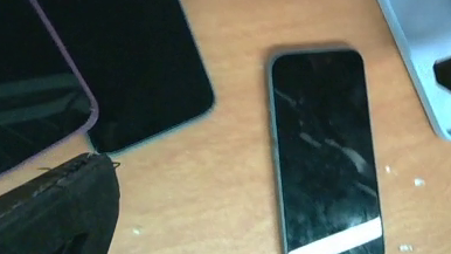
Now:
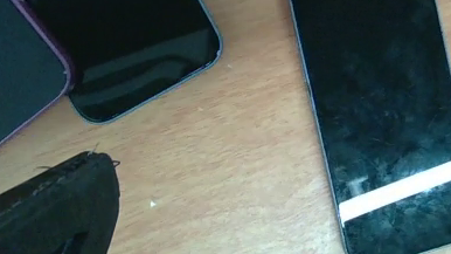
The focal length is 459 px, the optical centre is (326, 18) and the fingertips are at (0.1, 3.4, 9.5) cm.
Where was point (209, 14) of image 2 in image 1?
[209, 76]
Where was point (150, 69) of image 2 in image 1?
[154, 115]
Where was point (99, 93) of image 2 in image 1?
[110, 129]
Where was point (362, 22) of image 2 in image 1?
[317, 97]
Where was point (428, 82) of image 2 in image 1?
[356, 146]
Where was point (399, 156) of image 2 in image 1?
[333, 200]
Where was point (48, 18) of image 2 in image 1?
[80, 64]
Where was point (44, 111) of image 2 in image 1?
[59, 143]
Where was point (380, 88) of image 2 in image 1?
[325, 147]
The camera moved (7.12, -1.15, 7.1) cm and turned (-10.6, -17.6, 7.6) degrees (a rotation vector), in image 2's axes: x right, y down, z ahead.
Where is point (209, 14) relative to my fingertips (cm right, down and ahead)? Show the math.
Match in image 1: (209, 76)
Lens distortion: small
With the camera's turn undone = (209, 76) rotated by (10.6, 17.6, -7.6) degrees = (356, -5)
Shift in x = 356 − 209 = 147 px
Pixels from centre = 356 − 326 = 30 px
Depth = (focal length × move right − pixels from centre × move ahead) / shift = (459 × 7.12 − 30 × 7.1) / 147 = (3268.08 − 213) / 147 = 3055.08 / 147 = 20.8 cm
Right of the camera = (x − centre x) × depth / focal length = (209 − 326) × 20.8 / 459 = -5.3 cm
Down from the camera = (y − centre y) × depth / focal length = (14 − 18) × 20.8 / 459 = -0.2 cm
Offset = (right, down, depth) − fingertips = (-5.3, -0.2, 20.8) − (0.1, 3.4, 9.5) = (-5.4, -3.6, 11.3) cm
Is that point where the fingertips would close? no
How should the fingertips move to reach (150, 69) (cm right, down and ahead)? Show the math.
Match in image 1: (154, 115)
Lens distortion: small
With the camera's turn undone = (154, 115) rotated by (10.6, 17.6, -7.6) degrees = (312, 36)
Shift in x = 312 − 150 = 162 px
Pixels from centre = 312 − 326 = -14 px
Depth = (focal length × move right − pixels from centre × move ahead) / shift = (459 × 7.12 − (-14) × 7.1) / 162 = (3268.08 − (-99.4)) / 162 = 3367.48 / 162 = 20.8 cm
Right of the camera = (x − centre x) × depth / focal length = (150 − 326) × 20.8 / 459 = -8.0 cm
Down from the camera = (y − centre y) × depth / focal length = (69 − 18) × 20.8 / 459 = 2.3 cm
Offset = (right, down, depth) − fingertips = (-8.0, 2.3, 20.8) − (0.1, 3.4, 9.5) = (-8.1, -1.1, 11.3) cm
Is that point where the fingertips would close? no
